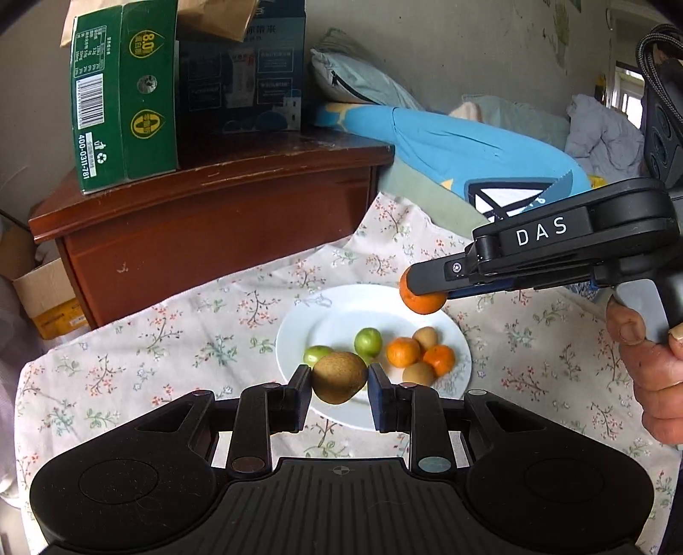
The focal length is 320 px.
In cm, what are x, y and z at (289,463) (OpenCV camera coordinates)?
(-1.1, 3.6, 6.1)

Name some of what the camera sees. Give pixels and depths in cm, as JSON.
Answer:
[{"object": "white plate", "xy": [341, 311], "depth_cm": 38.0}, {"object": "dark box", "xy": [243, 72], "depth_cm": 45.2}, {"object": "blue plush toy", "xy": [469, 149], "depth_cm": 34.4}, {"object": "dark wooden cabinet", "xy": [213, 222], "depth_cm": 36.0}, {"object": "brown kiwi", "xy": [339, 376], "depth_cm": 14.3}, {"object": "orange", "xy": [422, 302], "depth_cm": 18.5}]

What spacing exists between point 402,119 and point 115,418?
526mm

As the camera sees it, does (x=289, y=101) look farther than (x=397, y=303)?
Yes

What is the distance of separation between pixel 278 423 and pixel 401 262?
407 mm

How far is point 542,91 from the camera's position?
3.734 ft

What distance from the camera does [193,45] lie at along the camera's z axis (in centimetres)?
39.7

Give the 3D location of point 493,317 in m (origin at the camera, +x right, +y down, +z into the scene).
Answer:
(0.198, 0.030, 0.387)

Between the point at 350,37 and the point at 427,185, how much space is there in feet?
1.746

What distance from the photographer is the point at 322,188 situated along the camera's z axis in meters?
0.430

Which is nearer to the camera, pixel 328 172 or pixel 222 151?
pixel 222 151

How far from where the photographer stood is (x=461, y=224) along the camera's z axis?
15.47 inches

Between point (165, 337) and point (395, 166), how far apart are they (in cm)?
40.2

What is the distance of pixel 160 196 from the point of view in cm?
28.8

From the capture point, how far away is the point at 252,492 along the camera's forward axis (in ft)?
0.169

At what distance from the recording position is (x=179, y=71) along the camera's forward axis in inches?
16.52

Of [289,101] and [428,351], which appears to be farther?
[289,101]

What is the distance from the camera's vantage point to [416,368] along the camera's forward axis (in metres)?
0.289
